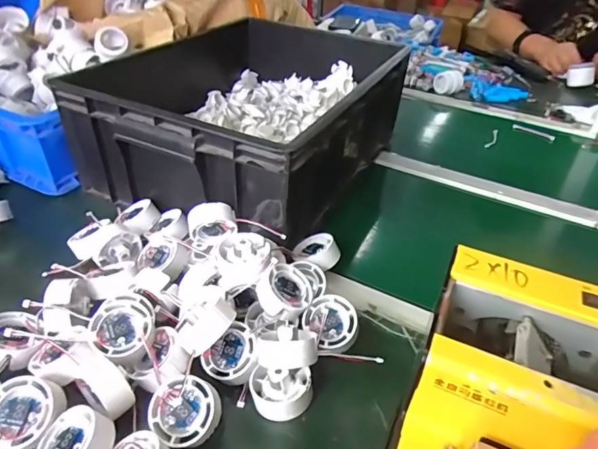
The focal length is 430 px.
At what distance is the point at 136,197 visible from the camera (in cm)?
57.3

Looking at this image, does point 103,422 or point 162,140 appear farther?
point 162,140

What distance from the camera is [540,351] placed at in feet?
1.022

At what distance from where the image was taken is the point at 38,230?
0.605 meters

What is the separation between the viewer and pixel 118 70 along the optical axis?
63.8 centimetres

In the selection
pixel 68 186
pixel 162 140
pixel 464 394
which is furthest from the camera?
pixel 68 186

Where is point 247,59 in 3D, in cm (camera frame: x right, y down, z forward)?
(-10.6, -34.1, 89.7)

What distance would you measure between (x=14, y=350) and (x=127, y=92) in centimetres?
40.3

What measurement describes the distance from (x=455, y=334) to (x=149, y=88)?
22.61 inches

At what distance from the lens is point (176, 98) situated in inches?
28.89

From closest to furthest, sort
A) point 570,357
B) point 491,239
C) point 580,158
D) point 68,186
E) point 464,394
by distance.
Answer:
point 464,394 → point 570,357 → point 68,186 → point 580,158 → point 491,239

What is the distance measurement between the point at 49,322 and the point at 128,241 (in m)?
0.135

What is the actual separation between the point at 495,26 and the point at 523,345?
1.444 meters

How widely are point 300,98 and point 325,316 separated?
510 mm

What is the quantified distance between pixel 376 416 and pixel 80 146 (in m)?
0.502

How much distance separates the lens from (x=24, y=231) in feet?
1.964

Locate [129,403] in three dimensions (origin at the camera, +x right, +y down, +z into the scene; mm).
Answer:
(-143, 151, 366)

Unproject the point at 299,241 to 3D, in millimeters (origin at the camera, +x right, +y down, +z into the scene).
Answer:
(0, 21, 540)

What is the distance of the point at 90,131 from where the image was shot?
1.822 feet

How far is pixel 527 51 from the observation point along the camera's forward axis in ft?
4.099

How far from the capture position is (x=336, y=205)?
657mm

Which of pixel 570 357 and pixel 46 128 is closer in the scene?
pixel 570 357

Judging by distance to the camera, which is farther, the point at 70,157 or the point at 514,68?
the point at 514,68
